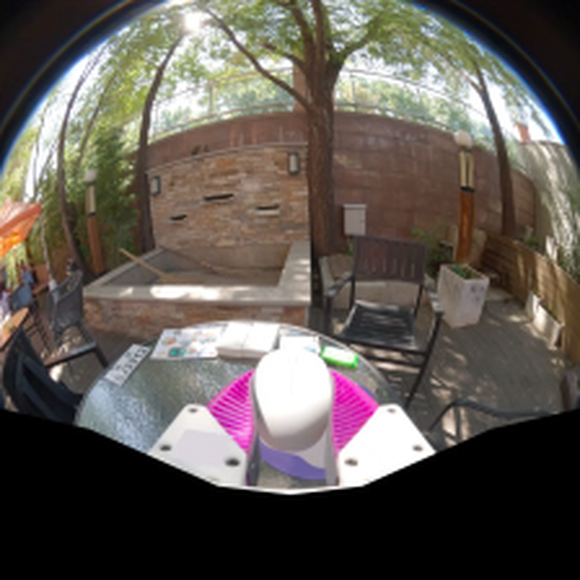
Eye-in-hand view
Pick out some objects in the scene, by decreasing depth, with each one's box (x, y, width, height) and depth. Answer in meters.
1. gray electrical box: [344, 205, 24, 31]; 2.999 m
2. tree: [135, 36, 49, 218]; 2.918 m
3. wall lamp: [287, 153, 13, 23]; 2.624 m
4. wooden lamp post: [453, 129, 21, 135]; 1.871 m
5. white planter: [438, 264, 51, 62]; 1.648 m
6. black patio chair: [324, 238, 119, 171]; 1.185 m
7. white book: [218, 321, 62, 36]; 0.597 m
8. green box: [321, 347, 39, 21]; 0.537 m

